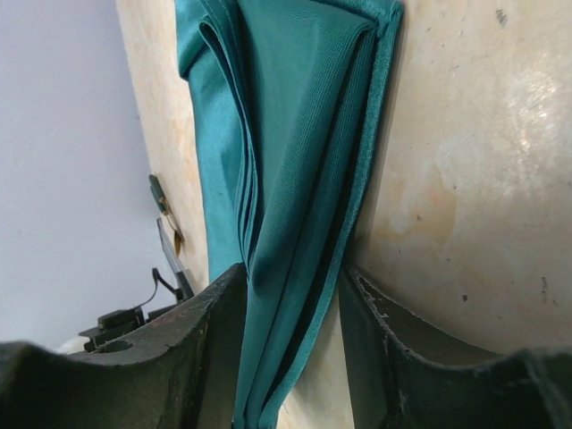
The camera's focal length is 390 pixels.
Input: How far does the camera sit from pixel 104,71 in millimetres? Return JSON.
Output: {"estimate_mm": 682}
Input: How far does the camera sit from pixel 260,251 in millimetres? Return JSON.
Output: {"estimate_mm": 151}
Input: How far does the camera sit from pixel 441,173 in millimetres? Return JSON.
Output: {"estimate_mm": 95}
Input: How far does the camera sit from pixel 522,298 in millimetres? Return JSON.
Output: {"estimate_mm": 82}
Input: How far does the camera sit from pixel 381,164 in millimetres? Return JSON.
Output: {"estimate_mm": 117}
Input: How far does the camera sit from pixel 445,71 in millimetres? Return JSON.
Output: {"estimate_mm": 87}
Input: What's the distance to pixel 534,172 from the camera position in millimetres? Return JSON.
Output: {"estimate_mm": 74}
